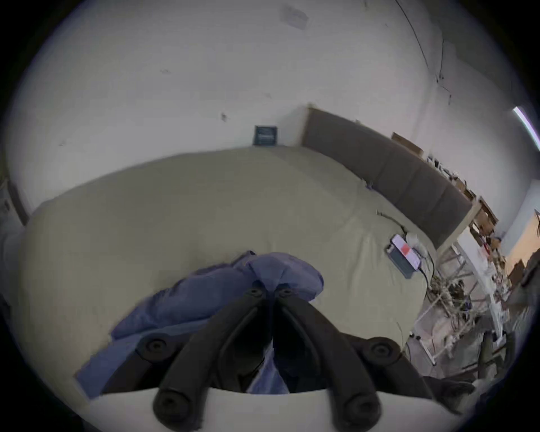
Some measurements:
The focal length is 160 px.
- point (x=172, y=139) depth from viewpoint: 27 inches.
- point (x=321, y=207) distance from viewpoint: 21 inches.
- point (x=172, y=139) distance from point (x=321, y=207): 32 inches.
